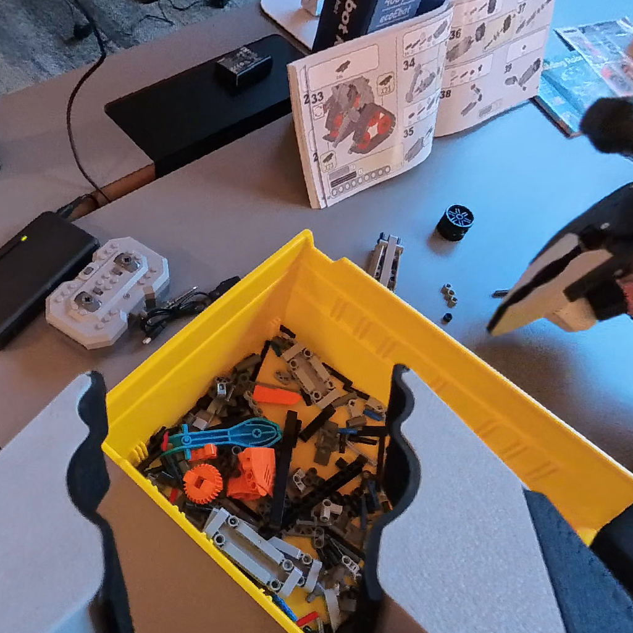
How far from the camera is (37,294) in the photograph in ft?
1.27

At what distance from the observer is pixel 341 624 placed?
0.31m

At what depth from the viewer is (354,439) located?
0.40 meters

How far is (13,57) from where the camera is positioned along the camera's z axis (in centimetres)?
165.0

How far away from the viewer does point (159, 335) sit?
0.42 meters

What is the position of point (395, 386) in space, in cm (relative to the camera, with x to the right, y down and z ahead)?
(1.8, 1.9, 12.5)

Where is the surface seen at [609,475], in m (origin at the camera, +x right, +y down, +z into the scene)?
(0.184, 0.108, 0.332)

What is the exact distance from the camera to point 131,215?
48.3cm

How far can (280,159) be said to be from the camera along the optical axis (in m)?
0.57

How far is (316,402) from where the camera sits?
1.312ft

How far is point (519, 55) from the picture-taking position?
671 mm
